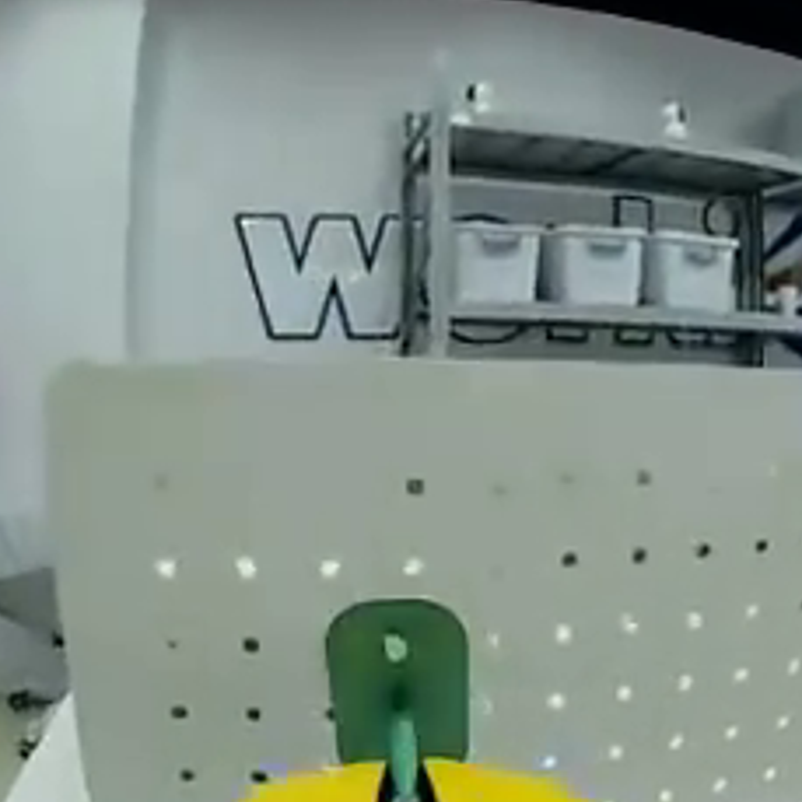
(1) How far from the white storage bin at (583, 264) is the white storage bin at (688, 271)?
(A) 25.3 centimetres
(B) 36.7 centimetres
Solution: (B)
